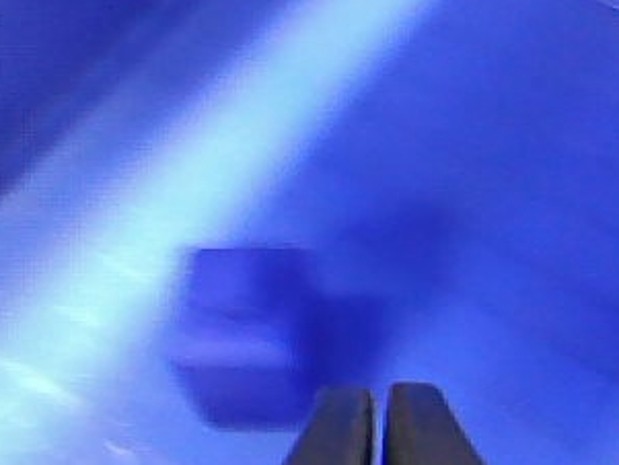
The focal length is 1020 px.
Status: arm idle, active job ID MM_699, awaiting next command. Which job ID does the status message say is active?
The active job ID is MM_699.
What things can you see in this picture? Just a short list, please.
A blurry blocky object, two dark gripper fingertips, a blue-lit surface
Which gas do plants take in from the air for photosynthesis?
Carbon dioxide
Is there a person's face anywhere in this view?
No, no face in view.
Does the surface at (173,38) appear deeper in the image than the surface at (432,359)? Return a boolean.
True
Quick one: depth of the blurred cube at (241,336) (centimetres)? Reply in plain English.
The distance from the camera to the blurred cube at (241,336) is 36.6 centimeters.
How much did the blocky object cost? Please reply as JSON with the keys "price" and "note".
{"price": null, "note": "The photo can't show what the object cost."}
